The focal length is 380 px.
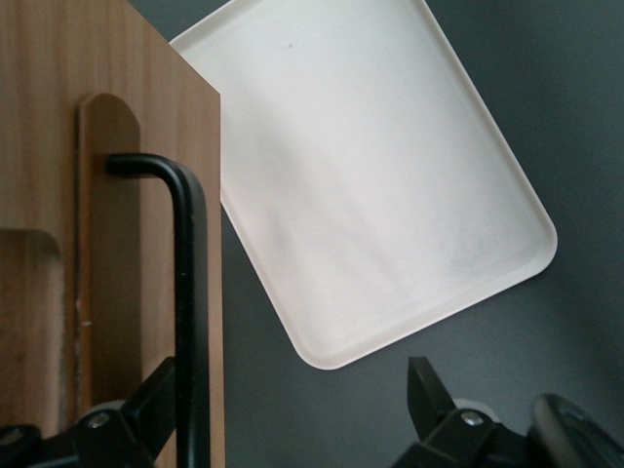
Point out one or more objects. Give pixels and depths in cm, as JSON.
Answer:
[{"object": "black bar handle", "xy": [190, 293], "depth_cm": 12.1}]

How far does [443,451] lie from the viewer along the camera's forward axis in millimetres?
83

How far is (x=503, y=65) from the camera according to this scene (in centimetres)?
35.0

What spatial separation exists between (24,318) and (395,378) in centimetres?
33.2

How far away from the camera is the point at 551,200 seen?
13.60 inches

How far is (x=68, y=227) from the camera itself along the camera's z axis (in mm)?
122

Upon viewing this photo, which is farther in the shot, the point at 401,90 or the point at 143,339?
the point at 401,90

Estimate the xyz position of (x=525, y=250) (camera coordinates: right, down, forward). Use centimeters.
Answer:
(19.5, 1.5, 35.0)

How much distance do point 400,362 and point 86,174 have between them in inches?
12.88

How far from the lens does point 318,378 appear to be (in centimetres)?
38.5

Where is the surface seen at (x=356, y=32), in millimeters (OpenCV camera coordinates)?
(40, -202, 373)

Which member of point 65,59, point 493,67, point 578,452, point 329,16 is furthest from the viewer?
point 329,16

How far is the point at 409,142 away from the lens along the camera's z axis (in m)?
0.37

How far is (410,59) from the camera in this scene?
1.195ft

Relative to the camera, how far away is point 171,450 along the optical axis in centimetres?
15.7

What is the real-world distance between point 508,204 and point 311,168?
19.2cm

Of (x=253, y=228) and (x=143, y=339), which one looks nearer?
(x=143, y=339)

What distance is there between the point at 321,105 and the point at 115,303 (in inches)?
11.75
